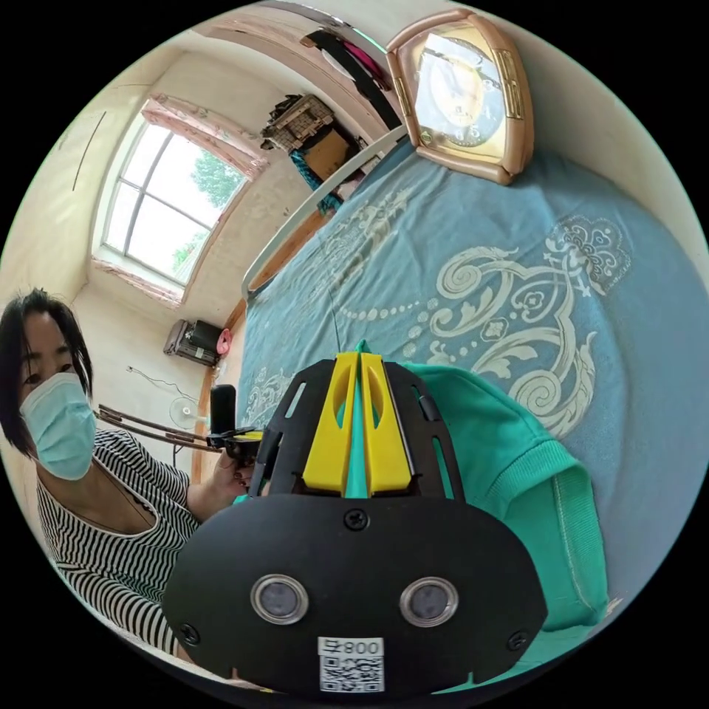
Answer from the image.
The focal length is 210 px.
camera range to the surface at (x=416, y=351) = 14 in
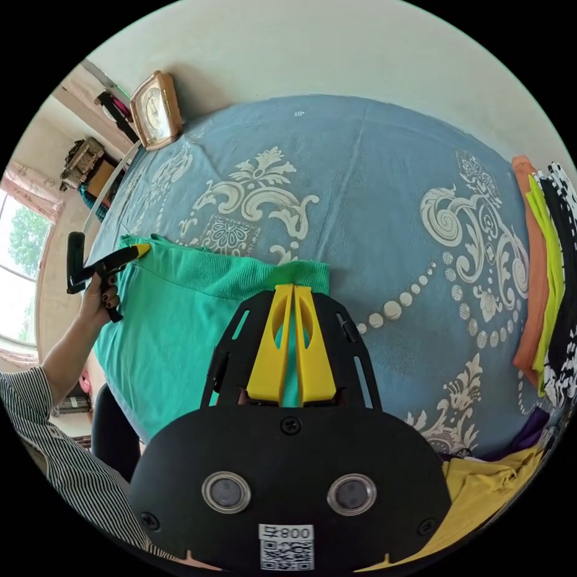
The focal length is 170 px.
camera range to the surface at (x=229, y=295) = 12 in
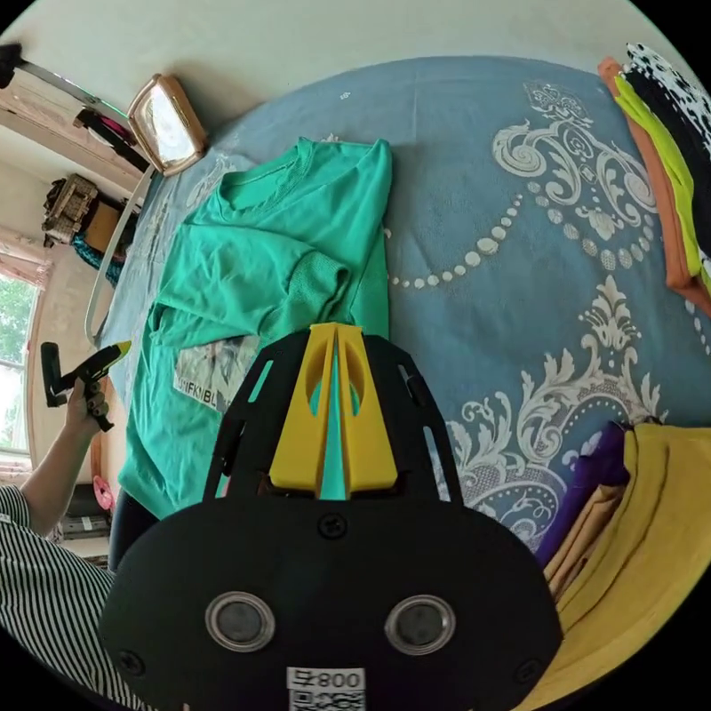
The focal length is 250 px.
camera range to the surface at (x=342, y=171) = 14 in
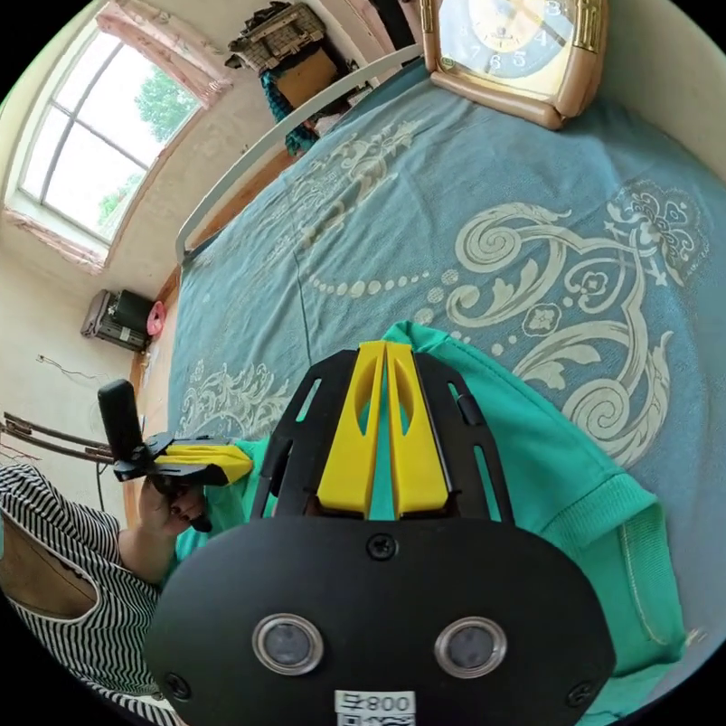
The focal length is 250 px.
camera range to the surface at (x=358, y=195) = 17 in
